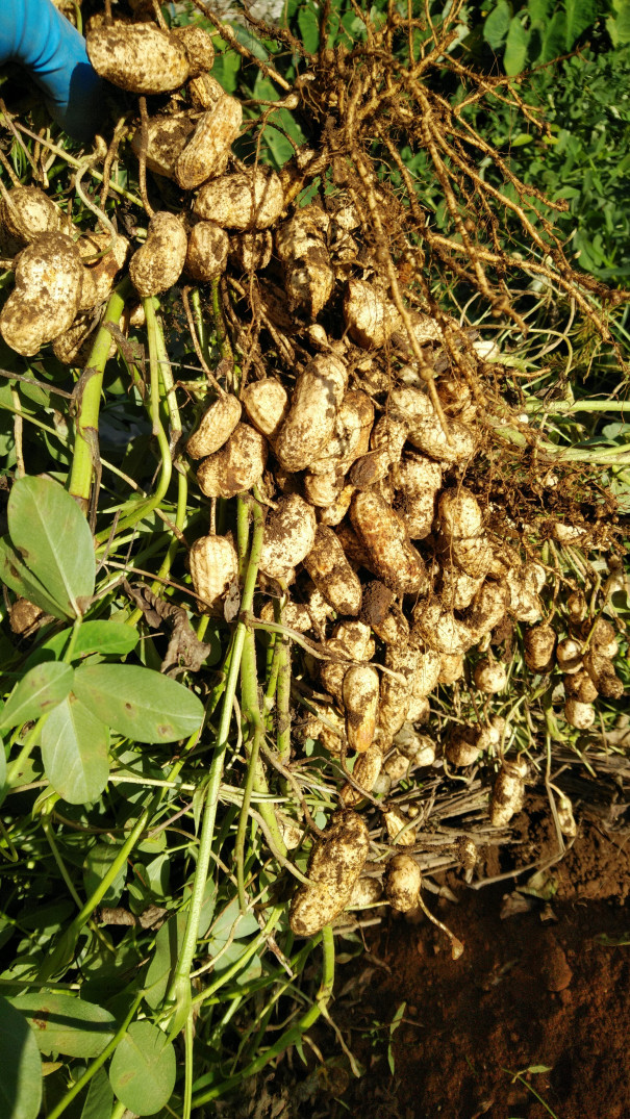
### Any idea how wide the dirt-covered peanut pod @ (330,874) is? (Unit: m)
0.016 meters

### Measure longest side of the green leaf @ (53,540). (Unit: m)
0.038 meters

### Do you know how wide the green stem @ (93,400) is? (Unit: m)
0.006 meters

